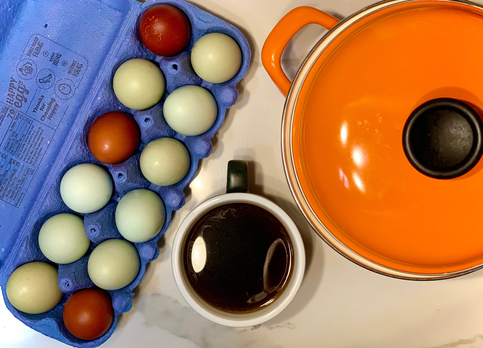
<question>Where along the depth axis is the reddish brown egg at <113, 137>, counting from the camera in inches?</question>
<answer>Close to 13.8 inches.</answer>
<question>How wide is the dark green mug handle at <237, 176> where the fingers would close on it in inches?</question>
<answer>I'd estimate 0.7 inches.</answer>
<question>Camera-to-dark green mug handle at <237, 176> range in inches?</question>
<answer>Around 14.0 inches.</answer>
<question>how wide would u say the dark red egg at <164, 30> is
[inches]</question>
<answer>I'd say 1.6 inches.</answer>
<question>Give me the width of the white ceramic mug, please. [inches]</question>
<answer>About 4.1 inches across.</answer>
